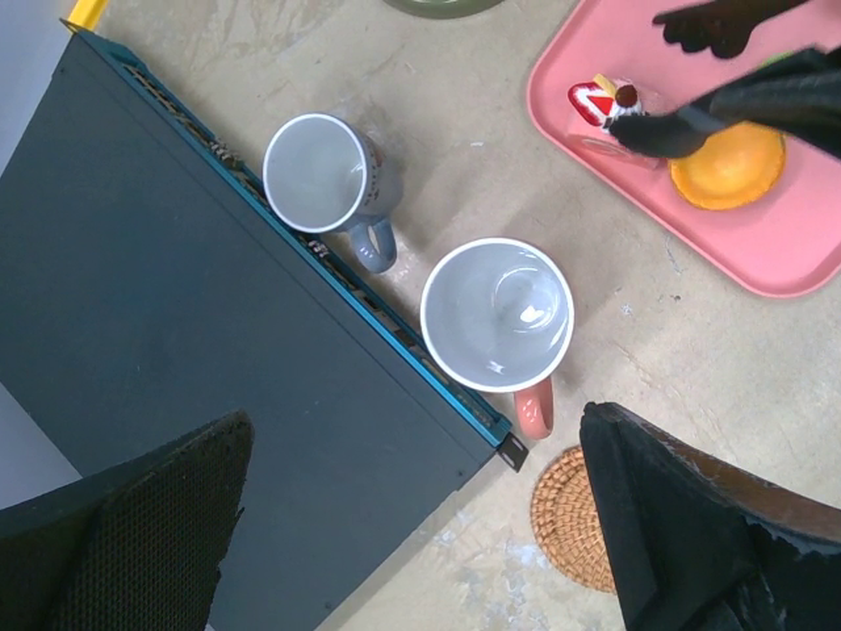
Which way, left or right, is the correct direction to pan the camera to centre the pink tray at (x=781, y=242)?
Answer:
right
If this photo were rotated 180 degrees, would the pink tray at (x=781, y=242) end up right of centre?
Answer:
no
